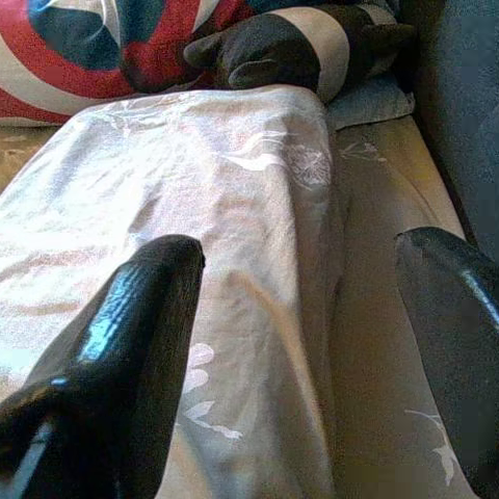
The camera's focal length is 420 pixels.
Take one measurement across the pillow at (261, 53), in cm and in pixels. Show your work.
Physical size ≈ 32.5 cm
Edge pixels: (184, 53), (396, 53)
Size in pixels = 396 - 184 = 212 px
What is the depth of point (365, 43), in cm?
60.4
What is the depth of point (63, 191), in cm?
43.5
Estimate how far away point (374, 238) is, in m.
0.508
